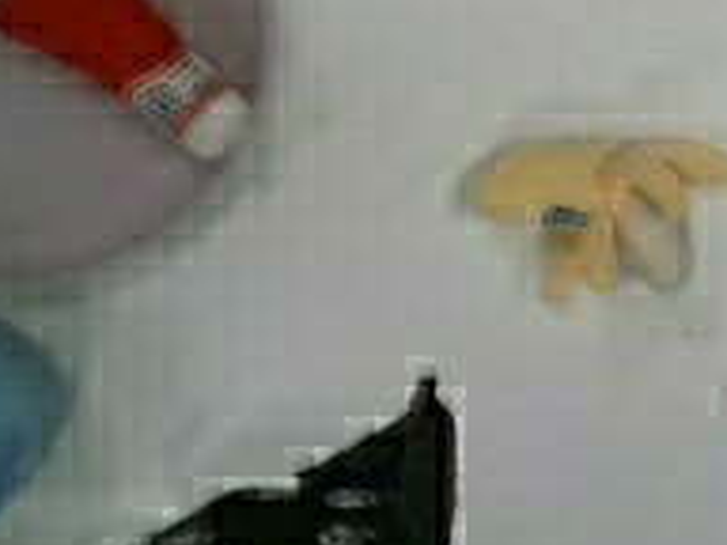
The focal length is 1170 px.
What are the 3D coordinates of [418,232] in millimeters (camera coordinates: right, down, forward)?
(28, -20, 595)

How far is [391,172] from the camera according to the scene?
0.596 m

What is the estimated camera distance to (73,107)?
1.878ft

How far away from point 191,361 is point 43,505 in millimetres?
99

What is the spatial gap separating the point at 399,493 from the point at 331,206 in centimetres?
47.7

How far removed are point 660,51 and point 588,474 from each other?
22.0cm

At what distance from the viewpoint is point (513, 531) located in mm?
582

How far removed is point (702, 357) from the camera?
22.74 inches

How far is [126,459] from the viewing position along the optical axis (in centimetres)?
60.2

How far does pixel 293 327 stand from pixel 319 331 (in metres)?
0.013

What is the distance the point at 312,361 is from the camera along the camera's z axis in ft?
1.962

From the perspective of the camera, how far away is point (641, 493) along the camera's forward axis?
578 millimetres

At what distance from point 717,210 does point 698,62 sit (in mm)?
77

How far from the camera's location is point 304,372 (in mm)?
598

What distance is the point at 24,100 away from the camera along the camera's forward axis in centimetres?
57.5

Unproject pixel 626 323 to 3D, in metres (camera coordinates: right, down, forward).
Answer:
(0.132, 0.026, 0.580)

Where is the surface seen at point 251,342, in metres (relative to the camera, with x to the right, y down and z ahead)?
(-0.056, 0.035, 0.600)

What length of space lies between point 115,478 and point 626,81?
32.5 cm
